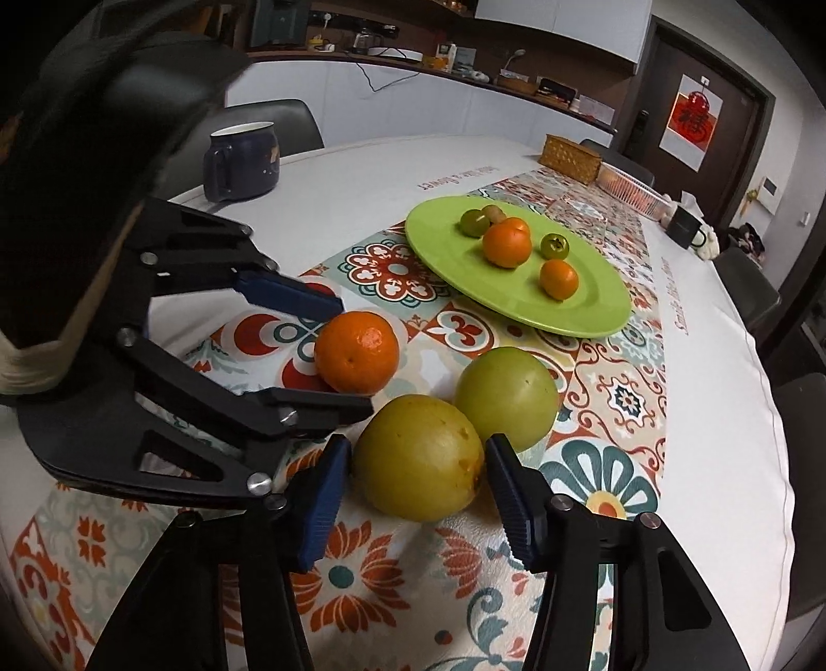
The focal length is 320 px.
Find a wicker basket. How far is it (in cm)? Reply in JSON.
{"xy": [570, 157], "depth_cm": 66.5}
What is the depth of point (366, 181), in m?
0.36
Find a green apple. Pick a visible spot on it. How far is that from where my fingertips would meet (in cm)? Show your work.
Where the fingertips would meet: at (420, 443), depth ≈ 12.9 cm
Green apple: at (509, 397), depth ≈ 12.2 cm
Forward = object depth − fingertip depth = 12.2 − 12.9 = -0.7 cm
Right of the fingertips ≈ 3.5 cm
Down from the fingertips ≈ -2.0 cm
Total distance = √(forward² + right² + down²) = √((-0.7)² + 3.5² + (-2.0)²) = 4.1 cm
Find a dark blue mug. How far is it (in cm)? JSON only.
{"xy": [239, 160], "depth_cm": 25.3}
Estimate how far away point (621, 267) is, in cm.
34.4
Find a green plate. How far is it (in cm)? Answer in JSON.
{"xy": [593, 309], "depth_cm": 23.3}
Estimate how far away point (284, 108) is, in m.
0.42
